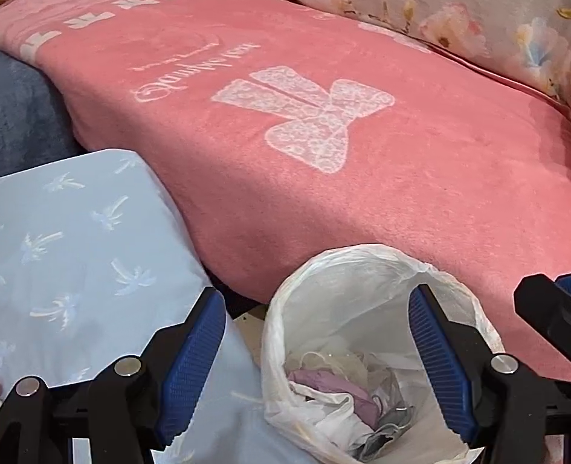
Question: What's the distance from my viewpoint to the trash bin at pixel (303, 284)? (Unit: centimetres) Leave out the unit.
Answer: 36.6

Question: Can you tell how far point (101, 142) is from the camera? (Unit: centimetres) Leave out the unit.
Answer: 57.0

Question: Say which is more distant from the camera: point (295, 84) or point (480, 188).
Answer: point (295, 84)

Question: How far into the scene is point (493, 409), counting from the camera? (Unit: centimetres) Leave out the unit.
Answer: 6.8

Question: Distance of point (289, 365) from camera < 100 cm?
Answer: Yes.

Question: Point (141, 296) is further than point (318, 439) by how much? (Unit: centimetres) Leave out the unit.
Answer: 7.7

